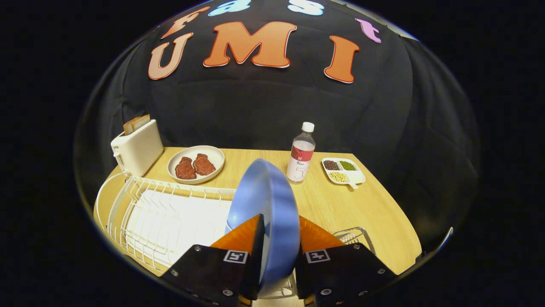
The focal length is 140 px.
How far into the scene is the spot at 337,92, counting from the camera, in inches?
Looks like 19.3 in.
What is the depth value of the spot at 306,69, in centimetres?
It's 42.9 cm away.
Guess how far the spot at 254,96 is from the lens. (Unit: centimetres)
Roughly 49.2 cm from the viewpoint.
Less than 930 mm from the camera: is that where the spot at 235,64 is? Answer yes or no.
Yes
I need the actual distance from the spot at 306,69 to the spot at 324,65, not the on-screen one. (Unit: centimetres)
About 8.6 cm, straight-line.
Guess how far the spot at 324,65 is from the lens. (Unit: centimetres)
It's about 41.5 cm away.
